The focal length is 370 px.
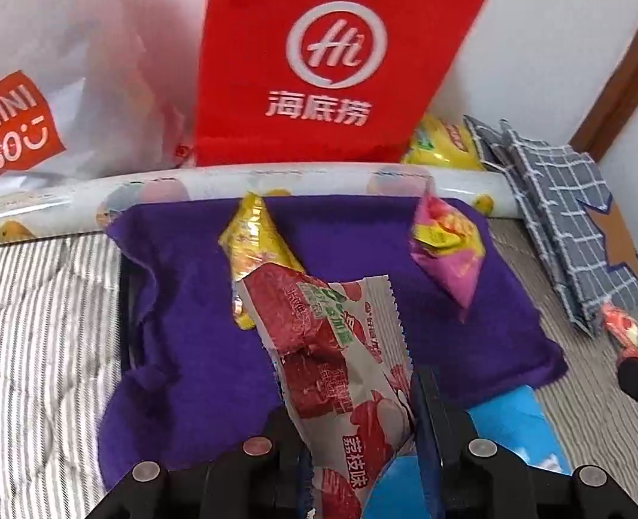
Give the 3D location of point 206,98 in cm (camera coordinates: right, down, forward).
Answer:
(-10.2, -14.1, 29.3)

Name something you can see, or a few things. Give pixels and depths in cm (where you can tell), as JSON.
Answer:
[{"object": "purple cloth", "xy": [184, 355], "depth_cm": 23.7}, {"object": "rolled mat", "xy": [64, 211], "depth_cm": 25.3}, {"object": "blue tissue pack", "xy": [418, 507]}]

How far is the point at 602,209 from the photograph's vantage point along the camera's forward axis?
0.461 metres

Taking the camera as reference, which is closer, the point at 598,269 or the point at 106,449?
the point at 106,449

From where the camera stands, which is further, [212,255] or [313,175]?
[313,175]

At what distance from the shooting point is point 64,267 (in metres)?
0.261

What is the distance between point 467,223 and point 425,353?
12.0 centimetres

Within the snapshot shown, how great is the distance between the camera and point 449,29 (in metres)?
0.268

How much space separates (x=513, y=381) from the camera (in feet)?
0.807

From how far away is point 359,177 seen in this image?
0.341 m

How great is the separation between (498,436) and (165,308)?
0.243 meters

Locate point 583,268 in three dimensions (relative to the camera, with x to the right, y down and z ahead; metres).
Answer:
(0.304, 0.006, 0.345)

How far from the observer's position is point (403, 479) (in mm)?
161

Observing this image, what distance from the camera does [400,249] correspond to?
34.9cm

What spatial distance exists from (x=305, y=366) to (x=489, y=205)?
0.398 meters

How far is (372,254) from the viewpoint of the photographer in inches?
13.29

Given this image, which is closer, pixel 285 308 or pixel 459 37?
pixel 285 308

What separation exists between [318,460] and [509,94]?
60.5 centimetres
